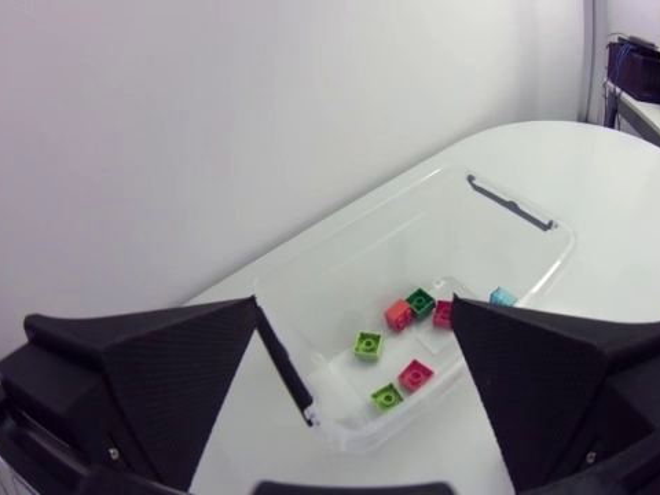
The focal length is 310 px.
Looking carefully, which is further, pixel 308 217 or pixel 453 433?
pixel 308 217

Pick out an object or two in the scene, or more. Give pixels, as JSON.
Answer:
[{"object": "clear container", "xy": [461, 241]}]

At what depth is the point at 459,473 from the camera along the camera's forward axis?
0.256 meters

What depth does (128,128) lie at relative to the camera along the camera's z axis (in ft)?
1.170

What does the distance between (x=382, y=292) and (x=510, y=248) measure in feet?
0.558

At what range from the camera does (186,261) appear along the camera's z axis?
1.720 feet

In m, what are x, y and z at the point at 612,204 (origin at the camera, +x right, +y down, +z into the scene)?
(0.561, -0.074, 0.427)

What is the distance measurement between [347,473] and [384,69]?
0.646 metres

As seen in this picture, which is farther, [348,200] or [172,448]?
[348,200]

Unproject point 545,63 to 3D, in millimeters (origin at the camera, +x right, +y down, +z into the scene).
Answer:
(748, -635, 756)

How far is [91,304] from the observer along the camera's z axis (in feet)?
1.483

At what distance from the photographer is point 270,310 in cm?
29.6

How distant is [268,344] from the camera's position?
23.6 centimetres

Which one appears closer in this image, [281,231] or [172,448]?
[172,448]

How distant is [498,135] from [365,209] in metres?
0.427

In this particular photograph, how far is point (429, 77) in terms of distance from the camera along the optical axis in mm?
577

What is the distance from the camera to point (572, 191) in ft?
1.582

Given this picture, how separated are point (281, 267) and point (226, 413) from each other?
0.251 meters
